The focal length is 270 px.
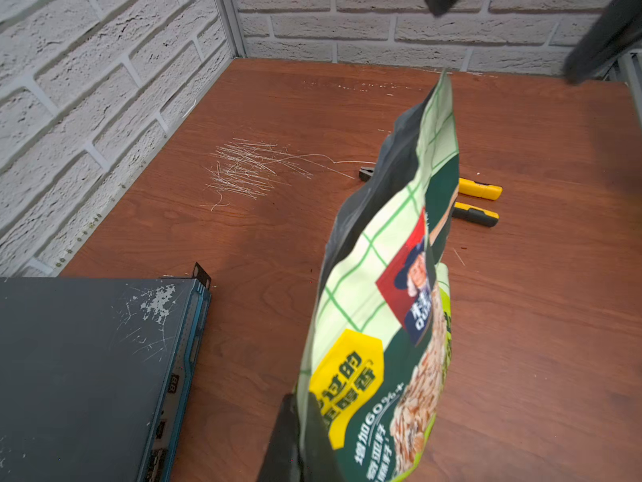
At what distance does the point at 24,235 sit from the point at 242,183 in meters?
0.296

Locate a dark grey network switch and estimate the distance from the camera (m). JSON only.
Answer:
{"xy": [46, 367], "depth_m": 0.246}

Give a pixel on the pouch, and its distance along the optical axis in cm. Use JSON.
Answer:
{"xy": [380, 317], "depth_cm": 10.4}

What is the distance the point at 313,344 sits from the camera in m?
0.091

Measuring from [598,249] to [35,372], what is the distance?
0.604 m

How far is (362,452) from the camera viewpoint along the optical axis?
0.115m

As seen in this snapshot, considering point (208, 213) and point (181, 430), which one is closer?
point (181, 430)

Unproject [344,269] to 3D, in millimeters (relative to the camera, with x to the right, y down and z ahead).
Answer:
(8, 10, 96)

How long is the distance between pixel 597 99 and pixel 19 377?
816 mm

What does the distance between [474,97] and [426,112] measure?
450 millimetres

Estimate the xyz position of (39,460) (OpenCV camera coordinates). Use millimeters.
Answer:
(-241, 176, 208)

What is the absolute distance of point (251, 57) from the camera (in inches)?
26.84

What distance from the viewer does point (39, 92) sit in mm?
325

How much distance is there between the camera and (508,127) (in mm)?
435

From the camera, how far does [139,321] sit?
10.38 inches

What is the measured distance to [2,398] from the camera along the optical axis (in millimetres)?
234

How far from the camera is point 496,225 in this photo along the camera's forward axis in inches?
13.63

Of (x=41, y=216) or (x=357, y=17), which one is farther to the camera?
(x=357, y=17)

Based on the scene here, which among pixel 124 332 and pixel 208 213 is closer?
pixel 124 332
